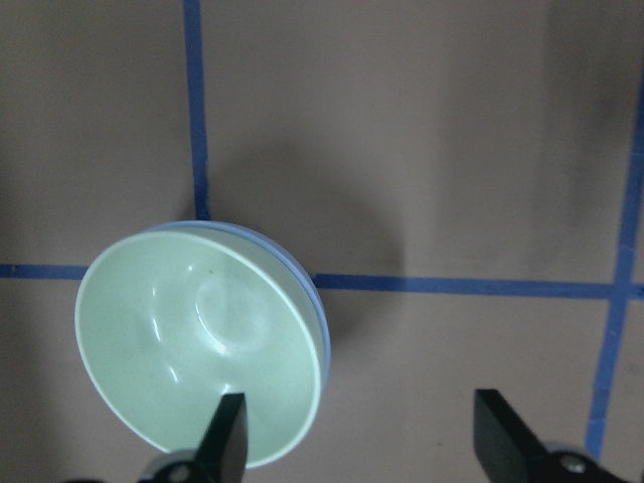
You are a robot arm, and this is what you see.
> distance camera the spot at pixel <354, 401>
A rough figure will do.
around 315 mm
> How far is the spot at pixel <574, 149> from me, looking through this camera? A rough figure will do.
around 260 mm
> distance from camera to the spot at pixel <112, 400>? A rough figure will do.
around 261 mm
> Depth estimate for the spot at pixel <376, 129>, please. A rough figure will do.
around 272 mm
